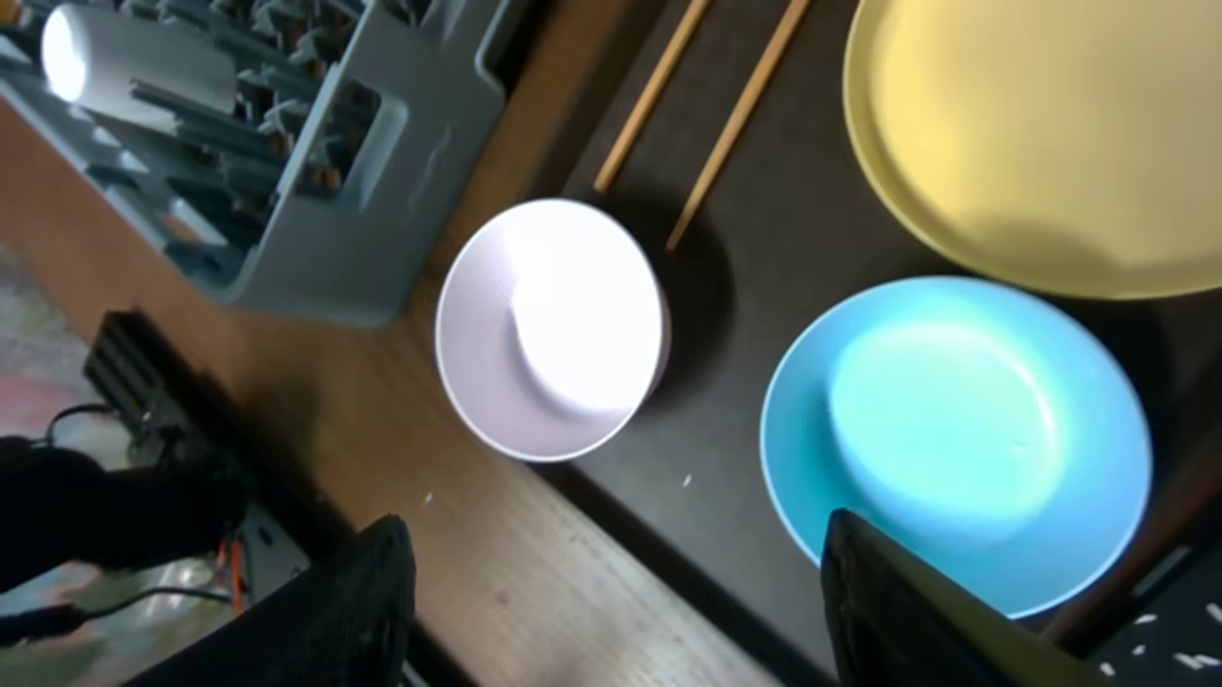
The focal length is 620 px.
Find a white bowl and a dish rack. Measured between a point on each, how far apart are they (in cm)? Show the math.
White bowl: at (548, 308), depth ≈ 32.9 cm
Dish rack: at (291, 197), depth ≈ 28.8 cm
Difference across the image ≈ 12.7 cm
Depth difference = 32.9 - 28.8 = 4.1 cm
Straight-line distance = √(difference across the image² + depth difference²) = √(12.7² + 4.1²) = 13.3 cm
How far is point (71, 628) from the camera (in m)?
0.321
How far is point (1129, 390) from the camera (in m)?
0.190
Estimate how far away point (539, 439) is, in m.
0.299
